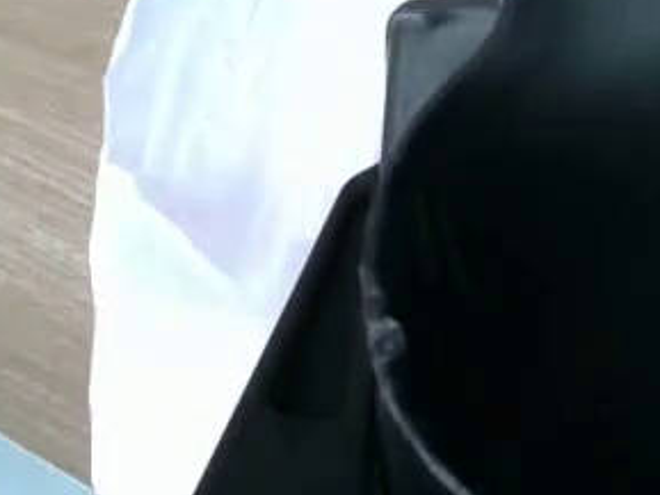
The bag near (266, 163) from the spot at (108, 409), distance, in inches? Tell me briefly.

The real-world distance between the bag near (266, 163) and the spot at (108, 409) is approximately 3.2 inches.

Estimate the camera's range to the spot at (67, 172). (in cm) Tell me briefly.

The range from the camera to the spot at (67, 172) is 34.3 centimeters.

